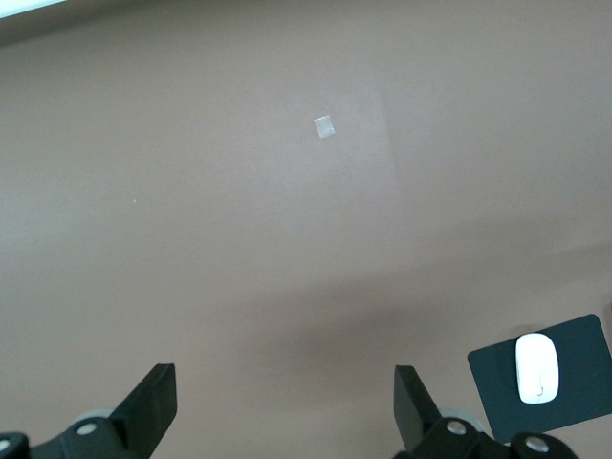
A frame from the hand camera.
Report the depth value at the small pale tape square at column 325, row 125. Roughly is fine. Answer in a sentence.
Answer:
I'd estimate 57 cm.
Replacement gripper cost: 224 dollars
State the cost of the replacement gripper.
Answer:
224 dollars
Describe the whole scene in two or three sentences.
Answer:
A plain, greyish-beige surface fills most of the view, with a small pale square stuck on it near the top. At the right, a white computer mouse rests on a dark pad. Two black gripper fingers reach in from the bottom edge.
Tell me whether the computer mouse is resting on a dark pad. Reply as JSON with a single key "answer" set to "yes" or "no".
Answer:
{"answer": "yes"}
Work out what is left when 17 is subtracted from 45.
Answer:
28
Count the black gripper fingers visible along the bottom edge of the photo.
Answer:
Two
